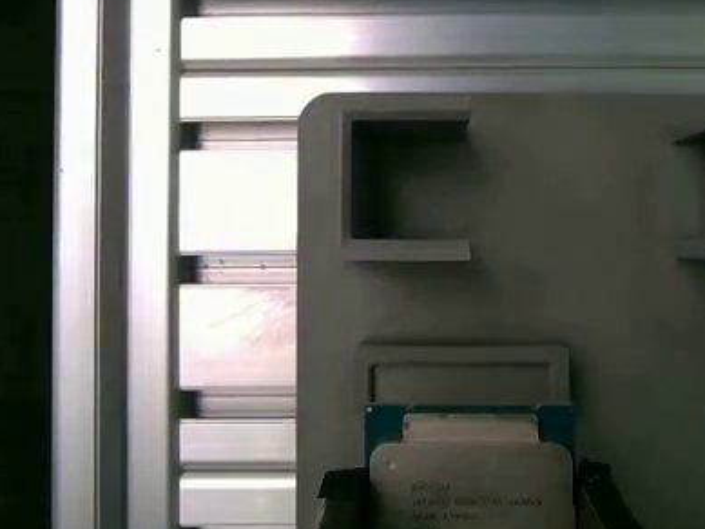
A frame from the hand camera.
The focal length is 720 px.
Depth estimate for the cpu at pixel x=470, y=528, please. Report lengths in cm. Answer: The depth is 15.2 centimeters.
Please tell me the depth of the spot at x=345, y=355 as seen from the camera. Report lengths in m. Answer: It's roughly 0.209 meters from the lens.
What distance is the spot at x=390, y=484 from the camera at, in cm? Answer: The camera is 15.4 centimeters from the spot at x=390, y=484.
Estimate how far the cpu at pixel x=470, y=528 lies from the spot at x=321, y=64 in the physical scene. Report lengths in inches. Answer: Around 5.3 inches.
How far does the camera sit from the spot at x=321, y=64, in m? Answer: Depth: 0.214 meters.
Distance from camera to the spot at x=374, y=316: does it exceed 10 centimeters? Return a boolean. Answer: True
